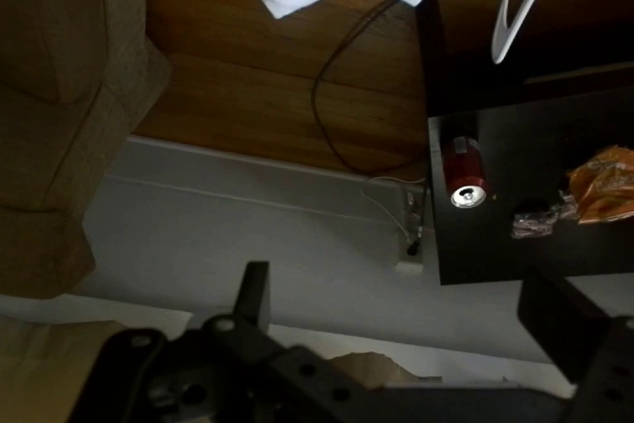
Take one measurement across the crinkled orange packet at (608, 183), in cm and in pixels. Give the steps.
True span: about 11.8 cm
Endpoints: (596, 154), (624, 218)
Span in the image = sqrt((624 - 596)^2 + (218 - 154)^2) = 70 px
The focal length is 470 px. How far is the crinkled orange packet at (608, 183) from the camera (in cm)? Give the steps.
Distance = focal length * true span / span in the image = 470 * 11.8 / 70 = 79.2 cm
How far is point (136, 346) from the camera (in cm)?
10.4
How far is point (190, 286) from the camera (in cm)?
117.3
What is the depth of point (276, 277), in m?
1.251
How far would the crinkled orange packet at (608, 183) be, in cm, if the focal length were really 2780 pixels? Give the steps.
Distance = focal length * true span / span in the image = 2780 * 11.8 / 70 = 468.6 cm
